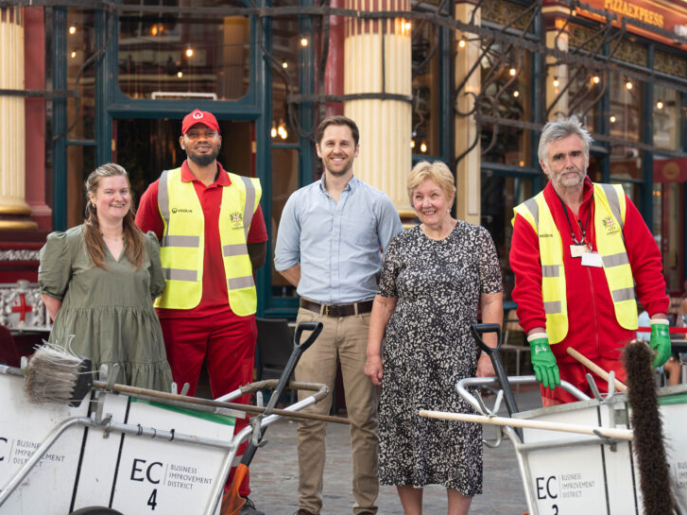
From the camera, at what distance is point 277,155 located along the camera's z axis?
11.6 meters

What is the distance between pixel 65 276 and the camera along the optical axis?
5.48m

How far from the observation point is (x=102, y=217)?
219 inches

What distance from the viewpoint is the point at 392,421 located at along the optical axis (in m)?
6.00

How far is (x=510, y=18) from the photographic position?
47.1 ft

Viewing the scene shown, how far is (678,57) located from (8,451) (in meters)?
15.2

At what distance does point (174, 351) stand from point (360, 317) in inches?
37.6

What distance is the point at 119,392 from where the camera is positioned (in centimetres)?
479

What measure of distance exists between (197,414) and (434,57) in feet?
28.1

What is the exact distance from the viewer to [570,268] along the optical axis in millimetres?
5373

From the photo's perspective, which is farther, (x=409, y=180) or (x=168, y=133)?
(x=168, y=133)

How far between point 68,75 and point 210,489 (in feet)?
23.2

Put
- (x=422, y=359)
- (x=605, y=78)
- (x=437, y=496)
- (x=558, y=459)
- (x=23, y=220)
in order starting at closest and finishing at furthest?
(x=558, y=459), (x=422, y=359), (x=437, y=496), (x=23, y=220), (x=605, y=78)

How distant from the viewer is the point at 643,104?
17334 millimetres

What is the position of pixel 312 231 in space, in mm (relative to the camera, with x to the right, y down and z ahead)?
(-160, -130, 6338)

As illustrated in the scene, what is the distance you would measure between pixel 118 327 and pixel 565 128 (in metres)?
2.14

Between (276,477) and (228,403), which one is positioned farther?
(276,477)

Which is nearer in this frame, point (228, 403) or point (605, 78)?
point (228, 403)

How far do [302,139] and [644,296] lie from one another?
652cm

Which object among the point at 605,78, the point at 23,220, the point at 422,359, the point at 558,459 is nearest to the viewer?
the point at 558,459

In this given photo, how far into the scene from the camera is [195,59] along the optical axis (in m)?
11.6

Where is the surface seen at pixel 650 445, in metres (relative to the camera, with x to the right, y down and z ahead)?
(1.02, 0.62, 4.09)

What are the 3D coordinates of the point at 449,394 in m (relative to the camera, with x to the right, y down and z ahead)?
(0.50, 0.65, 5.84)
